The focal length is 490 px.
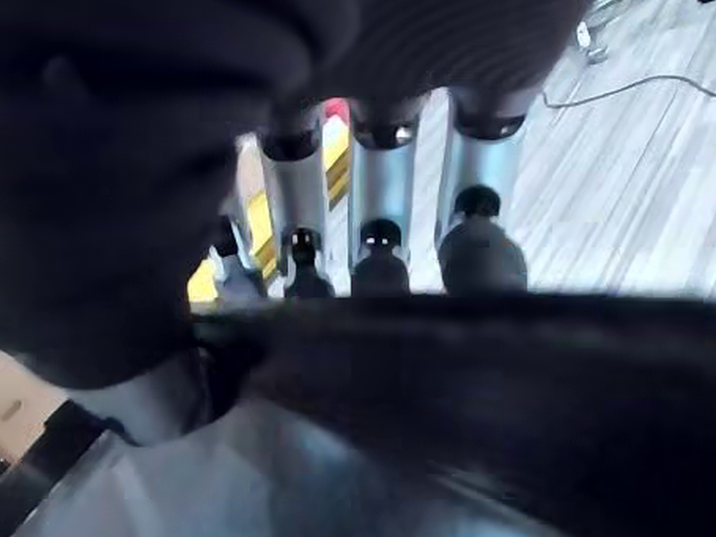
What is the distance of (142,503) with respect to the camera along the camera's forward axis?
0.087m

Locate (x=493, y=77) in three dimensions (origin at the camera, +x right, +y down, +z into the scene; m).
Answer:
(0.023, -0.033, 0.093)

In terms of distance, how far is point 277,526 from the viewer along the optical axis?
76 millimetres

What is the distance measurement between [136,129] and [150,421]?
0.055 m

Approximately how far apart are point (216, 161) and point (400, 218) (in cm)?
8.4

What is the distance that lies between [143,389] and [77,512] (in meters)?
0.047

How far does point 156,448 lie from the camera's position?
0.294ft

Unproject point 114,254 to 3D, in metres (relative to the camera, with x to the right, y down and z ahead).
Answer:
(-0.033, -0.002, 0.064)

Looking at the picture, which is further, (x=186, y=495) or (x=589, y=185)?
(x=589, y=185)

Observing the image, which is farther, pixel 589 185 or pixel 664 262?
pixel 589 185

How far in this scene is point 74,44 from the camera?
0.153ft

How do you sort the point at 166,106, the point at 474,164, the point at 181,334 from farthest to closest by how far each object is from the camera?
the point at 474,164, the point at 181,334, the point at 166,106

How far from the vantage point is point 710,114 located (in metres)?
1.102

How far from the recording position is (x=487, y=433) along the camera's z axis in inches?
2.76

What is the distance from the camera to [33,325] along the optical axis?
0.215 ft

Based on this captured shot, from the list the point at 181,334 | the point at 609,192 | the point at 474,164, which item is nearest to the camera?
the point at 181,334

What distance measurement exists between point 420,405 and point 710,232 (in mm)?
997

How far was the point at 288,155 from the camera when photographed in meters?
0.132

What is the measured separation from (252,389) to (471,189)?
7.5cm

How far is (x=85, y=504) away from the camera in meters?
0.102

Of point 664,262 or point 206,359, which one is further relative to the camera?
point 664,262

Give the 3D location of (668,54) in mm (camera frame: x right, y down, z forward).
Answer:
(699, -488, 1306)

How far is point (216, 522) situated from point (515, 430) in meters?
0.051
